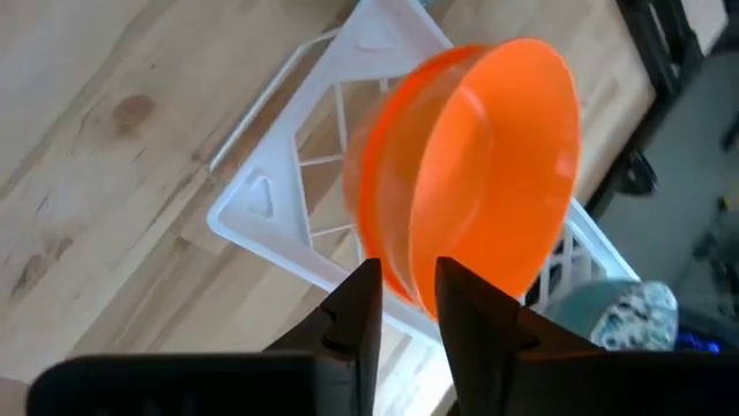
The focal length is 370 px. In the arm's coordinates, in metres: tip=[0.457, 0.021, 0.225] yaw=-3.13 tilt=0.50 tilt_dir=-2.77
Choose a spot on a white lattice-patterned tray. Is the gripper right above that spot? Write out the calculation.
White lattice-patterned tray: at (289, 198)
Spot straight below the gripper: (356, 240)
Gap right in the image ≈ -0.014 m
Gap up in the image ≈ 0.011 m
Image right, in the arm's axes = (cos(yaw), sin(yaw)) = (cos(-3.13), sin(-3.13)) = (-1.000, -0.012)
Image up, in the arm's axes = (-sin(yaw), cos(yaw)) = (0.012, -1.000)
Move = gap right × image right + gap up × image up = -0.014 × (-1.000, -0.012) + 0.011 × (0.012, -1.000) = (0.014, -0.011) m
Target = tip + move = (0.457, 0.021) + (0.014, -0.011) = (0.471, 0.010) m
Distance to move = √(0.014² + (-0.011)²) = 0.018 m
Lined up (within 0.02 m)? 0.018 < 0.02, so yes
